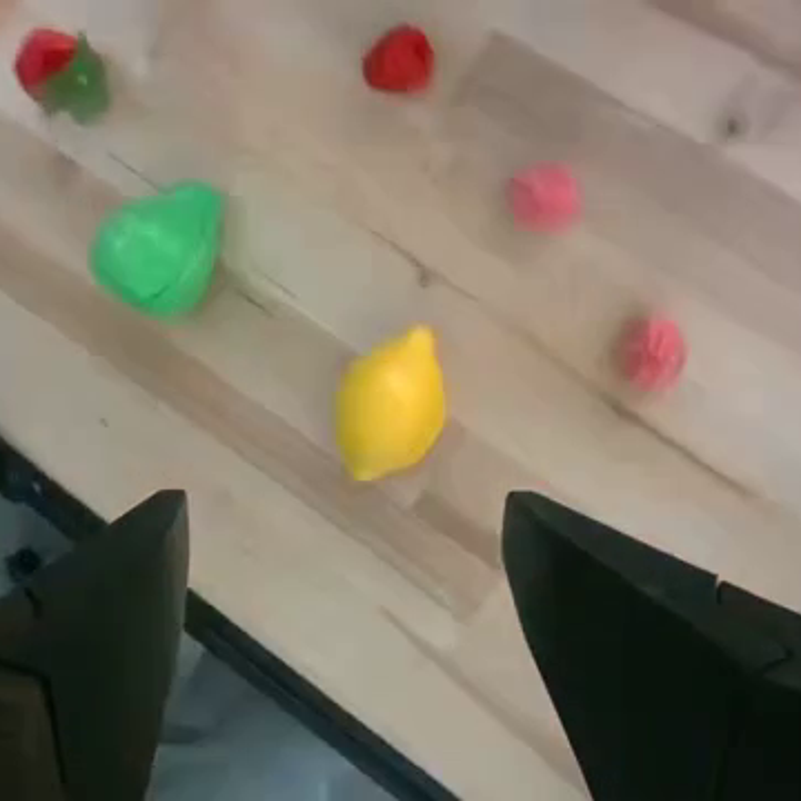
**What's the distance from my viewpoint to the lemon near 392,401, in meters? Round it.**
0.27

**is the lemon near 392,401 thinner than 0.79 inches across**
No

